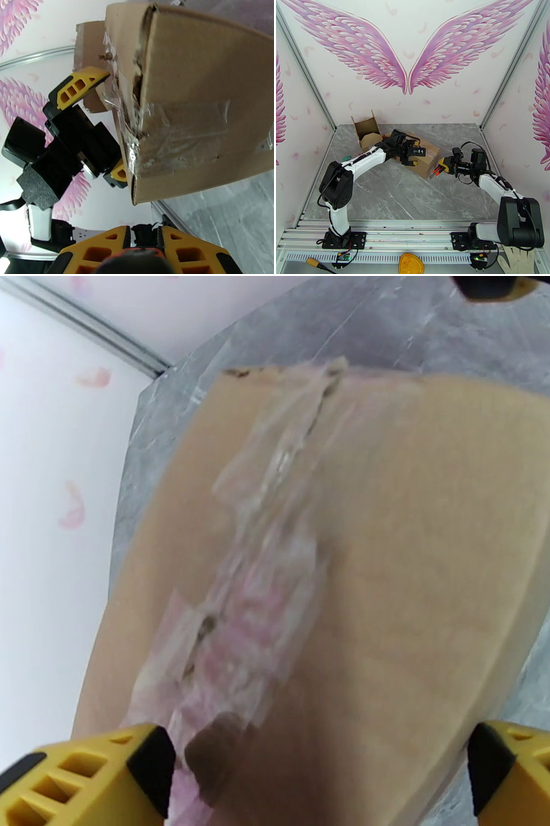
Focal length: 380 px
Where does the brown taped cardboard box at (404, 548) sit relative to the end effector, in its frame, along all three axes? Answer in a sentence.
Seen from the gripper's frame, the fingertips reach the brown taped cardboard box at (404, 548) by moving 16mm to the right, 48mm up and 18mm forward.
